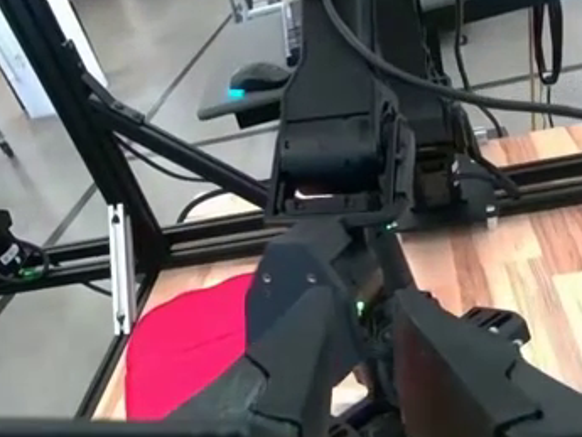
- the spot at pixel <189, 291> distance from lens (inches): 26.1
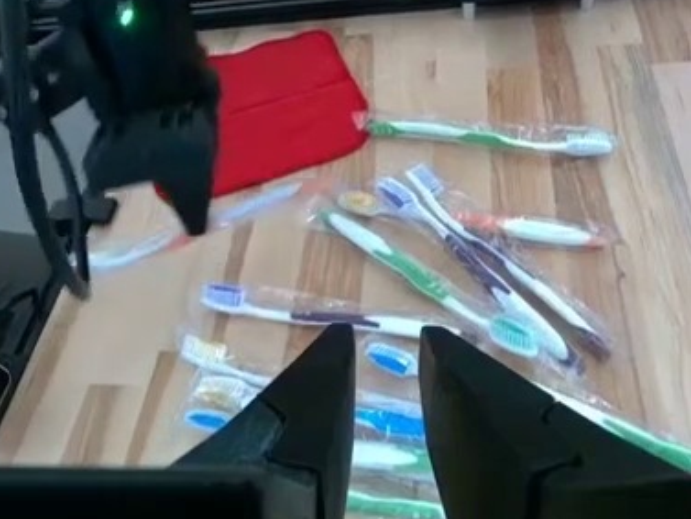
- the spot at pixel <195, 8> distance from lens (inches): 24.8
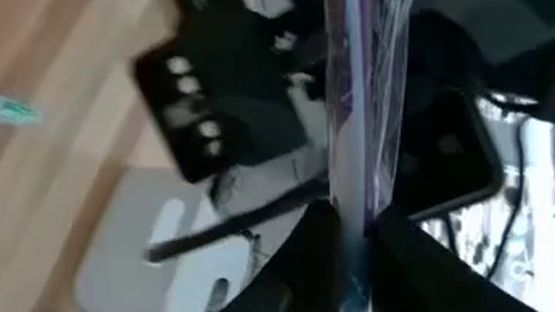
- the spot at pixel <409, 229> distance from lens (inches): 3.6
